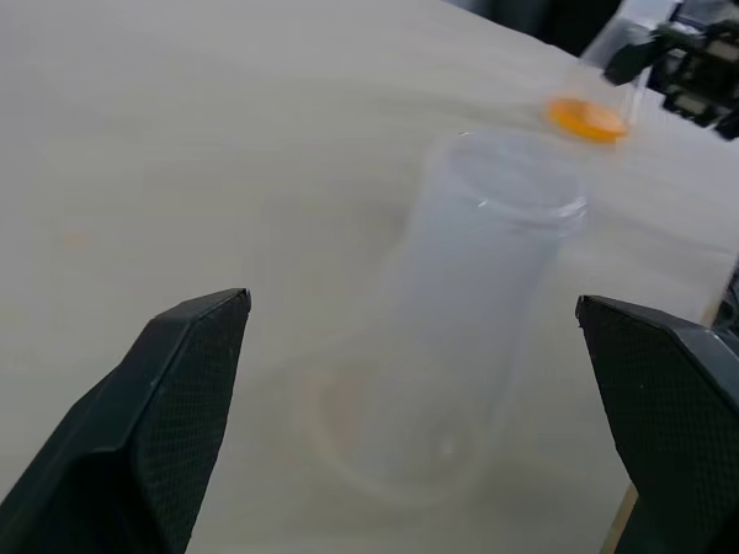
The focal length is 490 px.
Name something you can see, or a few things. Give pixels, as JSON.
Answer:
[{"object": "bottle", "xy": [478, 301]}]

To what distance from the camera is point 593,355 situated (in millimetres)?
95

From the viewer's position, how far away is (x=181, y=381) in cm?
6.8

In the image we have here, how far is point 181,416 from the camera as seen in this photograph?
0.220 feet

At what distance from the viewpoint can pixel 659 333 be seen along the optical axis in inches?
2.89

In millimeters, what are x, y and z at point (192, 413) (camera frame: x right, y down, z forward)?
(-26, 20, 71)

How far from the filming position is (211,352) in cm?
8.0

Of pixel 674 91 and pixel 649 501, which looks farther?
pixel 674 91

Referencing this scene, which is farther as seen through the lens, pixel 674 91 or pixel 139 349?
pixel 674 91

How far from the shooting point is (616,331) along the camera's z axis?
8.6cm

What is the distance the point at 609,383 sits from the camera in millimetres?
87

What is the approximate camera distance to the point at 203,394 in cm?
7.5

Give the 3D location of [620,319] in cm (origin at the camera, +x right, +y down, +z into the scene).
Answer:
(4.4, 0.8, 8.5)

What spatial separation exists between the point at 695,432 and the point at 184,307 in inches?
3.13

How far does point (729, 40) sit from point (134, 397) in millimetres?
355
